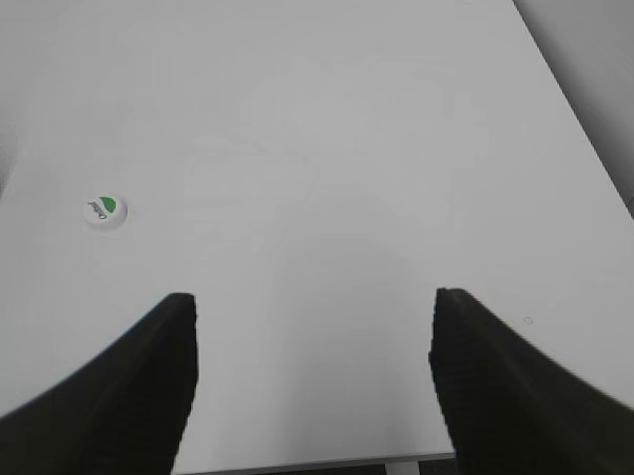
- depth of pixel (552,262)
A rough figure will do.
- I'd say 38cm.
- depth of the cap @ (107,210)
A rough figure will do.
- I'd say 41cm.
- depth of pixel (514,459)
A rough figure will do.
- I'd say 8cm.
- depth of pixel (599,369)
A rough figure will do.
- I'd say 34cm.
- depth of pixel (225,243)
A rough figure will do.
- I'd say 39cm.
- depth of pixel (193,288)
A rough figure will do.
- I'd say 37cm.
